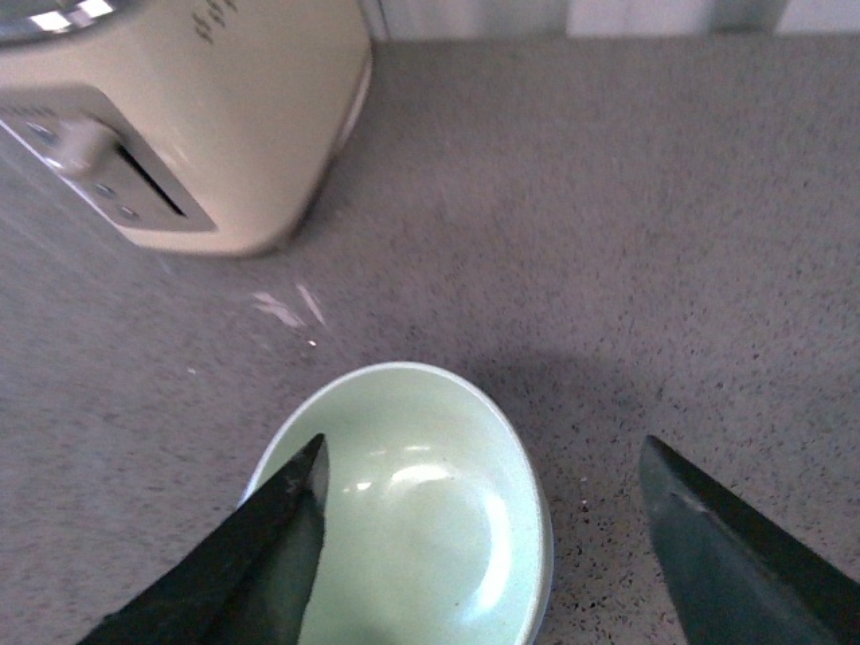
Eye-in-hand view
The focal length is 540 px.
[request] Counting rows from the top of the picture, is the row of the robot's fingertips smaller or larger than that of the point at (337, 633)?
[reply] smaller
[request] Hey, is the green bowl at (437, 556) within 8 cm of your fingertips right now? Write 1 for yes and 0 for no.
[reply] 0
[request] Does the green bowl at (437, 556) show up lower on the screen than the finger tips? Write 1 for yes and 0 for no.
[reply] 1
